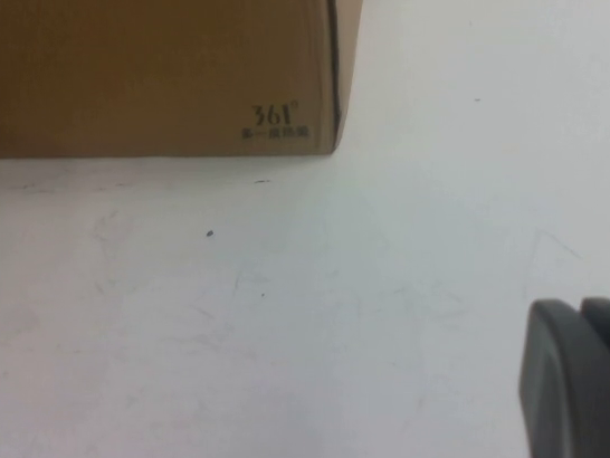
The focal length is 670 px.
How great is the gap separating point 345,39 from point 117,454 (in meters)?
0.243

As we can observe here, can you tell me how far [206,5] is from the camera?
32.3 cm

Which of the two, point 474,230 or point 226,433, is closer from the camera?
point 226,433

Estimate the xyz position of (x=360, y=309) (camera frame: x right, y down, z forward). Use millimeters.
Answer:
(24, 36, 295)

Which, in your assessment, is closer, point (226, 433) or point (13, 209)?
point (226, 433)

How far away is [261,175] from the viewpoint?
37.3cm

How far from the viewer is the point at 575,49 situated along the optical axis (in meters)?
0.452

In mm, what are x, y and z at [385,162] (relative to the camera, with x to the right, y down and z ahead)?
(45, -37, 375)

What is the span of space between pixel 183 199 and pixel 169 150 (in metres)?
0.041

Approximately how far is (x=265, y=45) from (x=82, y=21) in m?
0.091

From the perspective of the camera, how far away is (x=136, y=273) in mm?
323

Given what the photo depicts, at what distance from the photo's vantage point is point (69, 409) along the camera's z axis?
269 millimetres

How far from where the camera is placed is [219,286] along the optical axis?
1.026ft

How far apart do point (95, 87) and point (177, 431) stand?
0.643 ft

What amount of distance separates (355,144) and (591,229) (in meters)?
0.136

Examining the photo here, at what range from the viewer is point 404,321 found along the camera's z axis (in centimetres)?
28.9

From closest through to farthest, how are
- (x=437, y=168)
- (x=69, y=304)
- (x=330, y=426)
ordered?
(x=330, y=426), (x=69, y=304), (x=437, y=168)

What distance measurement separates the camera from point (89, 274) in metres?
0.325

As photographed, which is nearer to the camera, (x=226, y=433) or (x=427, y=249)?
(x=226, y=433)

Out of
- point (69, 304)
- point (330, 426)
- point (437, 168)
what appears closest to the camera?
point (330, 426)

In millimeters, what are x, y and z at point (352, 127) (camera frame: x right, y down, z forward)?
(29, -61, 402)

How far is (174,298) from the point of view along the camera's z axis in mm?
309

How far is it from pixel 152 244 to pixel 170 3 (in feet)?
0.384
